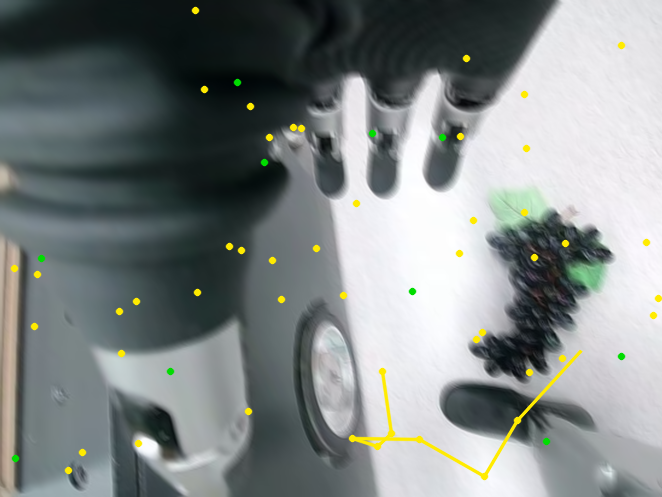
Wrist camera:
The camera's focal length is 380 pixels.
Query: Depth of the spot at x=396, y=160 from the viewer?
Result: about 183 millimeters
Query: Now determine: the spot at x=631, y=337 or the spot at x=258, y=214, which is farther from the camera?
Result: the spot at x=631, y=337
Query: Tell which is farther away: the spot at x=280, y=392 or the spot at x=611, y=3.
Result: the spot at x=611, y=3
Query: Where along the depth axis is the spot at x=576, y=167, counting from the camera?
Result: about 561 millimeters
